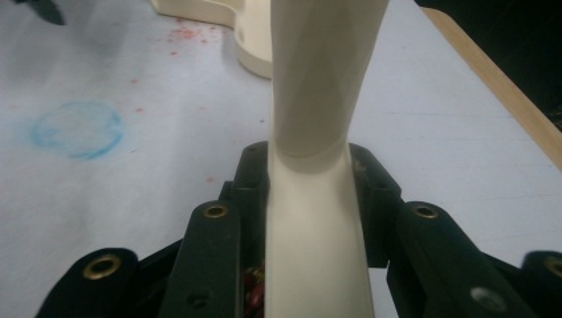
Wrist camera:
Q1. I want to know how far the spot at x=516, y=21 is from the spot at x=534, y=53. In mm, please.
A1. 138 mm.

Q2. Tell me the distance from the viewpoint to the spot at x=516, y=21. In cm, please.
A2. 104 cm.

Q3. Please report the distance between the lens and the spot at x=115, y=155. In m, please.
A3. 0.17 m.

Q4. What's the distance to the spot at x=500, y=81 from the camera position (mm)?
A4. 375 mm.

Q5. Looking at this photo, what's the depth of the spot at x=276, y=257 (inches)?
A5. 3 in.

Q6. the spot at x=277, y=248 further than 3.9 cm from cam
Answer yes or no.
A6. Yes.

